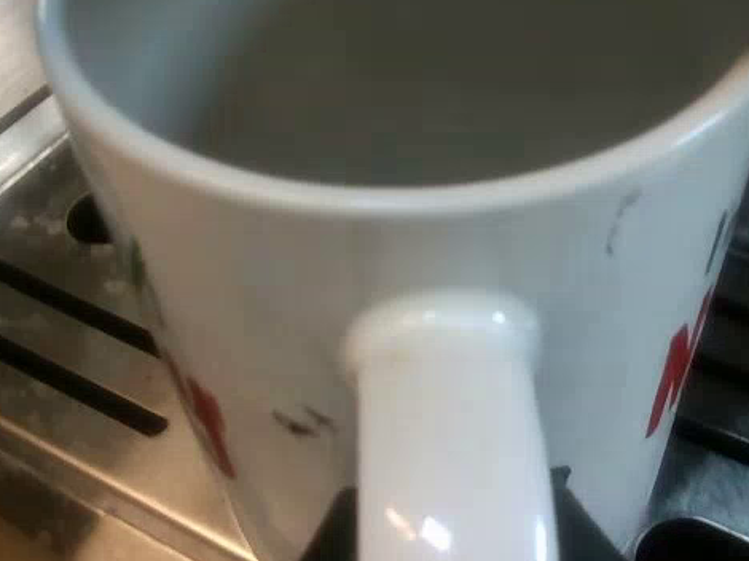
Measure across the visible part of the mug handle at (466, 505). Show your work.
Real size ≈ 1.7 cm
Edges: (355, 509), (553, 503)
Size in pixels = √((553 − 355)² + (509 − 503)²) = 198 px
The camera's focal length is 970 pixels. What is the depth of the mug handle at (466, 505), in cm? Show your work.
Distance from the camera = focal length × real size / size in pixels = 970 × 1.7 / 198 = 8.3 cm
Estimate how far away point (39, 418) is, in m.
0.191
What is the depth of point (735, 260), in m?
0.209
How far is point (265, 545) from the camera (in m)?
0.155
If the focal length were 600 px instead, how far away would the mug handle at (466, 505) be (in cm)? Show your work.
Distance from the camera = focal length × real size / size in pixels = 600 × 1.7 / 198 = 5.2 cm
